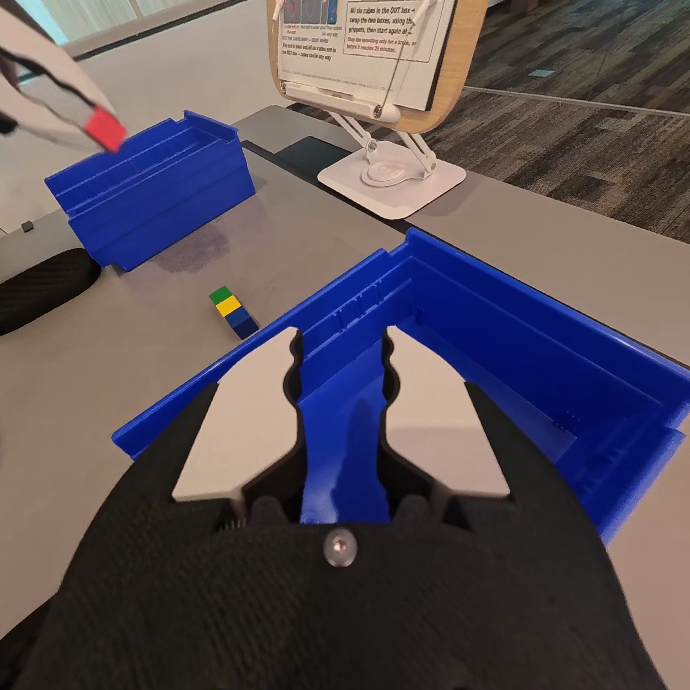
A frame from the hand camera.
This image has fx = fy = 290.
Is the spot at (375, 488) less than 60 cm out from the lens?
Yes
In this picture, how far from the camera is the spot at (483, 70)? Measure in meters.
2.592 m from the camera.
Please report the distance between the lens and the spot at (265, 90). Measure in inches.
Looks like 102.8 in.
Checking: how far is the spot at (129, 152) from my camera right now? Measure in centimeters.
The spot at (129, 152) sits about 54.0 cm away.
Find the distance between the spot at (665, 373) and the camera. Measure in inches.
The depth is 6.2 in.
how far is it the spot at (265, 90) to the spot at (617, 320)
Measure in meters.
Around 3.400 m, point to point.
